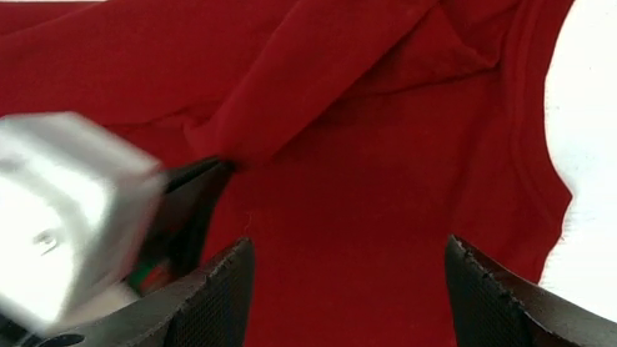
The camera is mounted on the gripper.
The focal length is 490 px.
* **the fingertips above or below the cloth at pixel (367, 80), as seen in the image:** Below.
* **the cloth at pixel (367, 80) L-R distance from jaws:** 1.0 centimetres to the right.
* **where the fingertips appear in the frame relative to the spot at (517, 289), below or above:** Above.
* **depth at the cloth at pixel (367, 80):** 33.2 centimetres.
